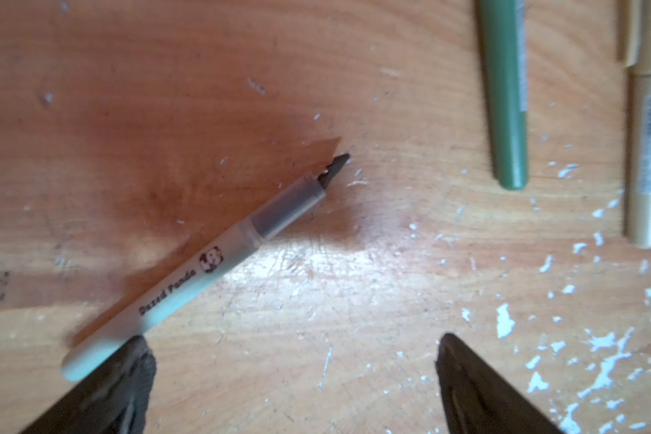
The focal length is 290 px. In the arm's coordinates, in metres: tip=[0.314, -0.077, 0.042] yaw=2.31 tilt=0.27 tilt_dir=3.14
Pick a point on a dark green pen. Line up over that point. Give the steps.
Dark green pen: at (503, 18)
Going straight down, the gripper lands at: (275, 296)
Gap right in the picture ≈ 0.073 m
Gap up in the picture ≈ 0.096 m
Picture right, in the arm's axes = (cos(yaw), sin(yaw)) = (cos(2.31), sin(2.31)) = (-0.674, 0.739)
Picture up, in the arm's axes = (-sin(yaw), cos(yaw)) = (-0.739, -0.674)
Move = gap right × picture right + gap up × picture up = 0.073 × (-0.674, 0.739) + 0.096 × (-0.739, -0.674) = (-0.120, -0.011) m
Target = tip + move = (0.314, -0.077) + (-0.120, -0.011) = (0.194, -0.088) m
Length of the move = √((-0.120)² + (-0.011)²) = 0.121 m
Lined up before the move (within 0.02 m)? 0.121 ≥ 0.02, so no
